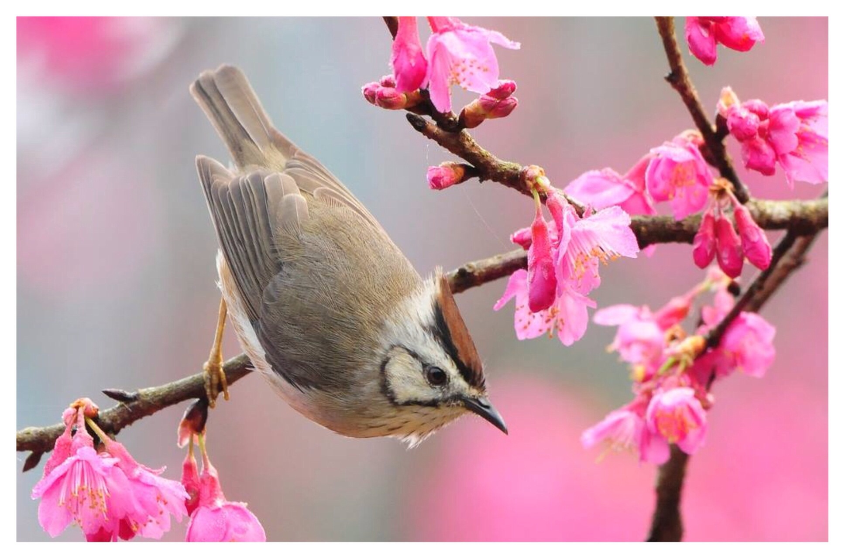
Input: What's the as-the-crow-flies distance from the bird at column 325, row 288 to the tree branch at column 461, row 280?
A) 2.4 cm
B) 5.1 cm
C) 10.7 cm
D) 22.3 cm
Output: B
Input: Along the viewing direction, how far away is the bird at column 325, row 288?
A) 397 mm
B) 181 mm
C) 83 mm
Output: A
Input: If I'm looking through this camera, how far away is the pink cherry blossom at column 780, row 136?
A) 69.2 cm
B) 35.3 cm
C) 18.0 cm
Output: B
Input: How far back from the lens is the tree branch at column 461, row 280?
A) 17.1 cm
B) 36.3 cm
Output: B
